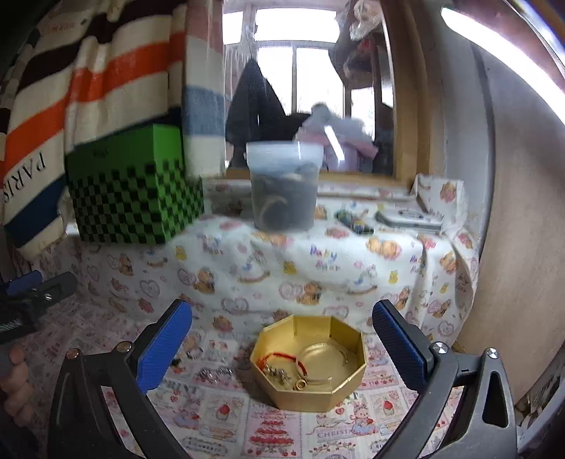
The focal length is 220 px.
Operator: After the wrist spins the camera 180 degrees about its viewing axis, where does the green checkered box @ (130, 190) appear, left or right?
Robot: right
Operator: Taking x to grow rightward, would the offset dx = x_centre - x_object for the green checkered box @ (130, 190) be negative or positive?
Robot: positive
